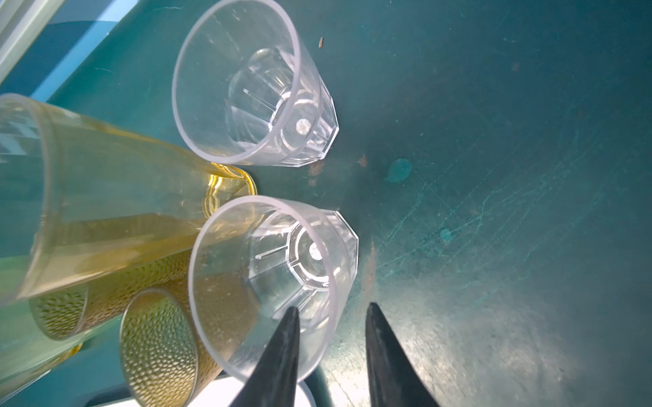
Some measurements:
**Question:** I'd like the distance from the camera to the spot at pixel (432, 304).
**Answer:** 16.2 cm

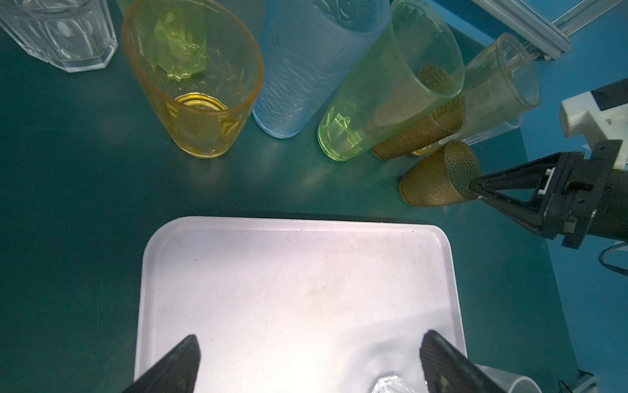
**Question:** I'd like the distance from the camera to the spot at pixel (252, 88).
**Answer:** 16.2 cm

